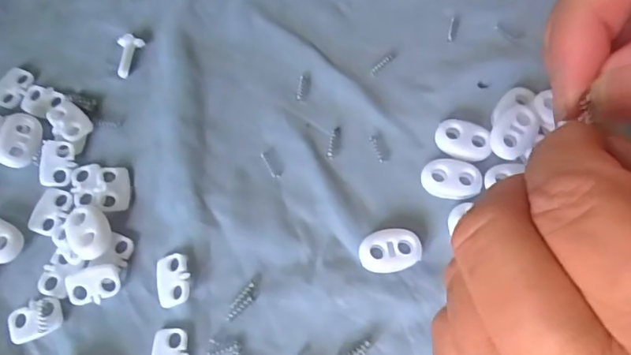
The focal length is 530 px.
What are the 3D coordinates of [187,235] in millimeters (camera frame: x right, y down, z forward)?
(-48, 22, 200)

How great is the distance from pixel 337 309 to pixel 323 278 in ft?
0.039

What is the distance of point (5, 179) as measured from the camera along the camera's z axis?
0.213m

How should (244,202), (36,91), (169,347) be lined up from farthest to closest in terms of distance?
1. (36,91)
2. (244,202)
3. (169,347)

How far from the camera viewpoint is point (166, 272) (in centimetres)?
19.3

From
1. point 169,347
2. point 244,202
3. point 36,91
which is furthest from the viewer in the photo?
point 36,91

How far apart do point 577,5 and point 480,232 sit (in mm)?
69

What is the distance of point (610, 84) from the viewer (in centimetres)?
13.3

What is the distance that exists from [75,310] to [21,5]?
14.7cm

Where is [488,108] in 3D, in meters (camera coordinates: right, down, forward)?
(0.070, -0.028, 0.216)

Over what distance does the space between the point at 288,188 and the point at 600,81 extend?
0.114 metres

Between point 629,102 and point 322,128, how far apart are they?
0.114 meters

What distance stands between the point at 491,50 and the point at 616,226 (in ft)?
0.482

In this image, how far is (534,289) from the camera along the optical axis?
4.01 inches

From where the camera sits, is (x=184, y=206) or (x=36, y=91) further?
(x=36, y=91)

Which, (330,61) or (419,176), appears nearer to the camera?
(419,176)

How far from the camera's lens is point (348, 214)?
0.202 m

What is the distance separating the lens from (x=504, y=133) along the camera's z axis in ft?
0.660

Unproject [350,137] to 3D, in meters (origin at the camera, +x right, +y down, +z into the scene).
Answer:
(0.014, -0.016, 0.215)

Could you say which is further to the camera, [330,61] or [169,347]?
[330,61]

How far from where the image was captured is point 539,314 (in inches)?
3.93

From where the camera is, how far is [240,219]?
7.97 inches

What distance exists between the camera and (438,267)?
194 millimetres
